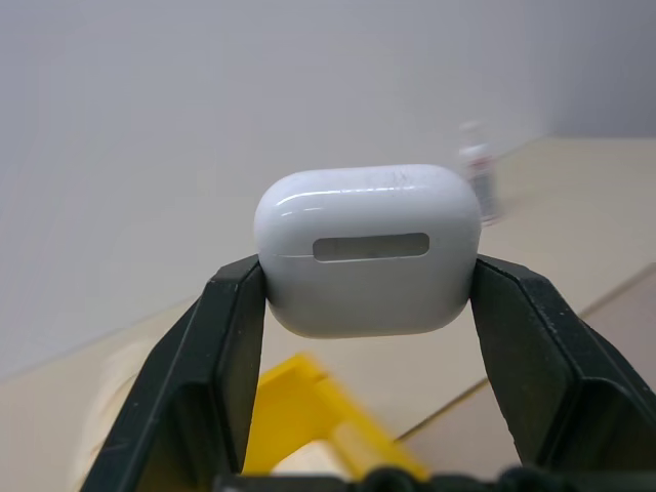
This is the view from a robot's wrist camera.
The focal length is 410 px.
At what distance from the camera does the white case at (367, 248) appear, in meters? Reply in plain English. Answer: The estimated depth of the white case at (367, 248) from the camera is 0.088 meters.
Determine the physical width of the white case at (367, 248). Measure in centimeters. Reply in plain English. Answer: The real width of the white case at (367, 248) is roughly 4.8 centimeters.
